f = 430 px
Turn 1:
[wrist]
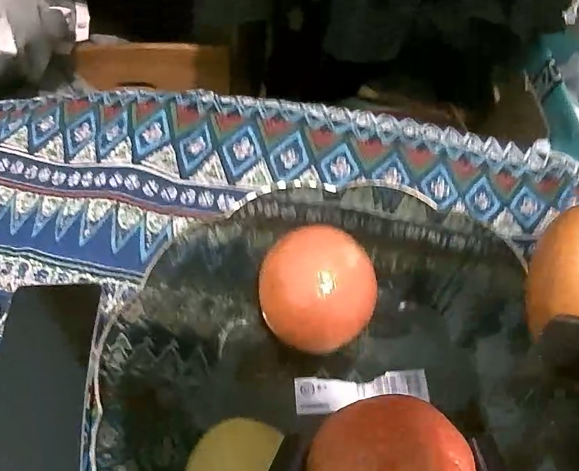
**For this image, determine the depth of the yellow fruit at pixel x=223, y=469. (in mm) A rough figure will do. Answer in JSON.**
{"answer_mm": 142}

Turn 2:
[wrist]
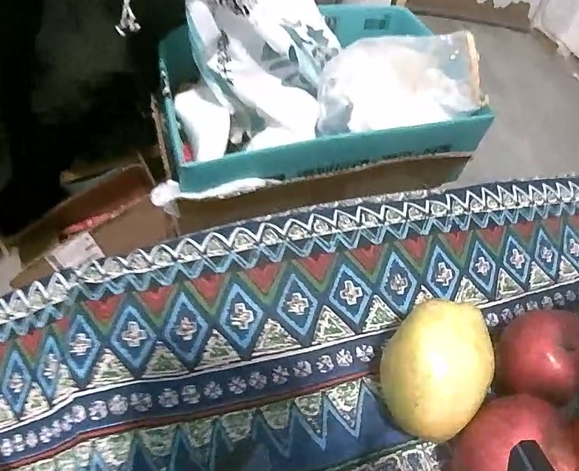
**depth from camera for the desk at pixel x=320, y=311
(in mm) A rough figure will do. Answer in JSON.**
{"answer_mm": 271}

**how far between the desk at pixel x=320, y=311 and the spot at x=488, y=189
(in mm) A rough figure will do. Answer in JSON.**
{"answer_mm": 177}

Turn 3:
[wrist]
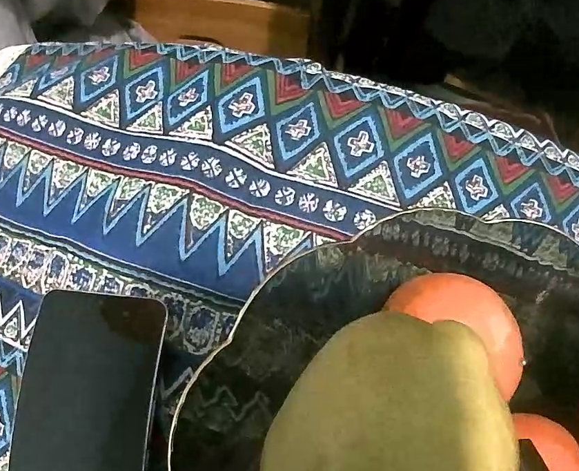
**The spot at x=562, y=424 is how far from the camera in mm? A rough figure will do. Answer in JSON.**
{"answer_mm": 160}

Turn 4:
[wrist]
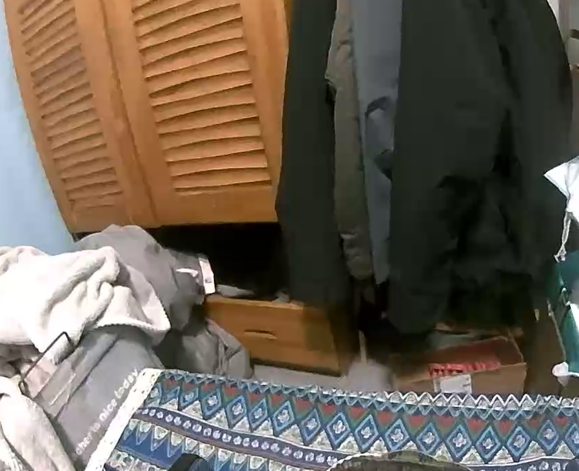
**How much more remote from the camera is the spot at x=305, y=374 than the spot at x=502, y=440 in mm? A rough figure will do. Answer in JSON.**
{"answer_mm": 637}

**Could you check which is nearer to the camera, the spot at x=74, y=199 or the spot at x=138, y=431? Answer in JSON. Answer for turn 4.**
{"answer": "spot at x=138, y=431"}

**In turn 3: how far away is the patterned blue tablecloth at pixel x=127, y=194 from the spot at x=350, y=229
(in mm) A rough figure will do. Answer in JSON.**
{"answer_mm": 123}

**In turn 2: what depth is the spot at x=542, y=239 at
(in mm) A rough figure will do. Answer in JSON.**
{"answer_mm": 315}

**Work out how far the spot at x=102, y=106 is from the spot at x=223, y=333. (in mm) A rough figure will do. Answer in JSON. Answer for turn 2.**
{"answer_mm": 379}

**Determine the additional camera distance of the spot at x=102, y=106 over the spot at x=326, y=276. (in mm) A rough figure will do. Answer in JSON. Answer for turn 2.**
{"answer_mm": 204}

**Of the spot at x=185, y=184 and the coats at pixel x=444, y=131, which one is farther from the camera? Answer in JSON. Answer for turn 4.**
{"answer": "spot at x=185, y=184"}

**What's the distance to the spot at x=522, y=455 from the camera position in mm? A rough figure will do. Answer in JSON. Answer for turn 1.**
{"answer_mm": 166}

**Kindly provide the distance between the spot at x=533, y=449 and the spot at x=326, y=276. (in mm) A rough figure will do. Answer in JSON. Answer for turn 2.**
{"answer_mm": 200}

